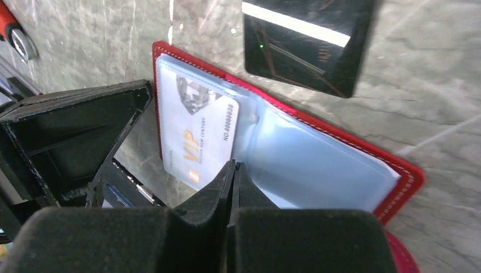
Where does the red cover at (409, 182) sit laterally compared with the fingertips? Approximately 74 millimeters to the right.
